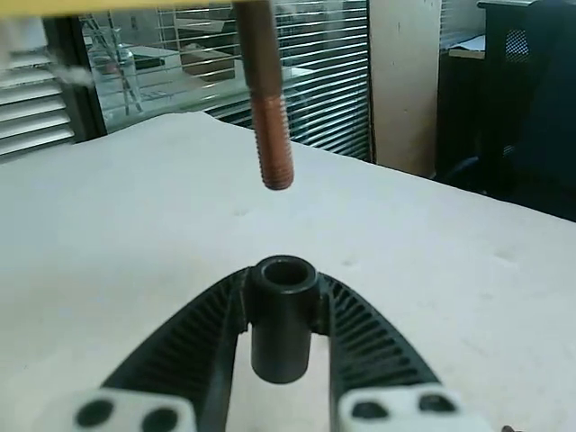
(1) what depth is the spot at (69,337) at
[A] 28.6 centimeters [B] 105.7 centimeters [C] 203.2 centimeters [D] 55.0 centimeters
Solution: A
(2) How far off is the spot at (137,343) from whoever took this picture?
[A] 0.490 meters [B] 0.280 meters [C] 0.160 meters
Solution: B
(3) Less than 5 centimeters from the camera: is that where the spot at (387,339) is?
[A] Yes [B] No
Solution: B
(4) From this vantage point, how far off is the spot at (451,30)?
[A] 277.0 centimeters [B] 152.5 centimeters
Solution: B
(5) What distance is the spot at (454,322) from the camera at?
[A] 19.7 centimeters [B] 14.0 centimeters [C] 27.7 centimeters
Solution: C
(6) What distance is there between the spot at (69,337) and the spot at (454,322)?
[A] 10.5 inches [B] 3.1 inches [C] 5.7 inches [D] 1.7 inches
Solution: A
